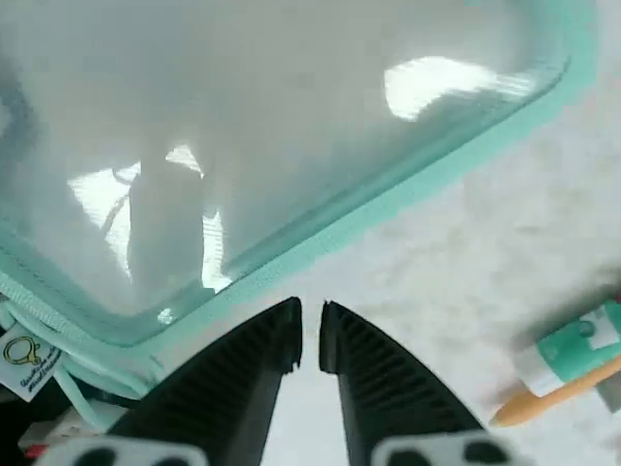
(1) Where along the depth axis is the spot at (345, 162), counting from the camera?
(A) 698 millimetres
(B) 169 millimetres
(C) 343 millimetres
Solution: (B) 169 millimetres
(2) Camera-to-spot at (62, 212) range?
(A) 107 millimetres
(B) 194 millimetres
(C) 637 millimetres
(D) 351 millimetres
Solution: (B) 194 millimetres
(3) Estimate how far from the lens the pouch at (294, 123) is.
(A) 164 millimetres
(B) 403 millimetres
(C) 258 millimetres
(D) 632 millimetres
Solution: (A) 164 millimetres
(4) Along the viewing direction, how far away is the spot at (65, 71)?
(A) 313 millimetres
(B) 588 millimetres
(C) 88 millimetres
(D) 166 millimetres
Solution: (D) 166 millimetres
(5) Would you say the spot at (609, 180) is behind the spot at (231, 248), depth-wise, from the camera's view?
(A) No
(B) Yes
Solution: (A) No
(6) camera to the spot at (279, 454) distance pls
(A) 381 millimetres
(B) 251 millimetres
Solution: (B) 251 millimetres
